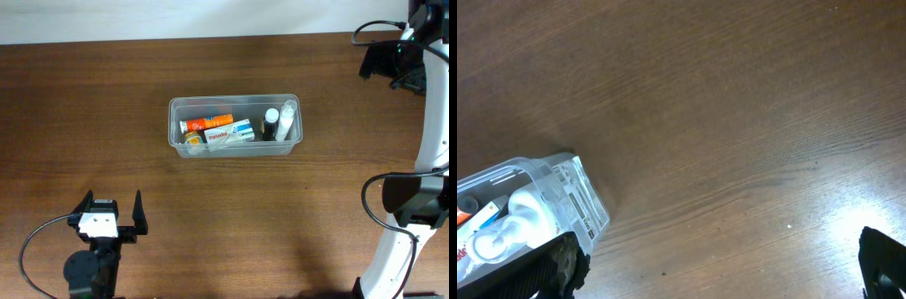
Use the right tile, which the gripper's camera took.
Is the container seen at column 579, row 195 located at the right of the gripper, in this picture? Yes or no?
No.
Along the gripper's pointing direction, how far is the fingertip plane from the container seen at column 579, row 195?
Around 181 mm.
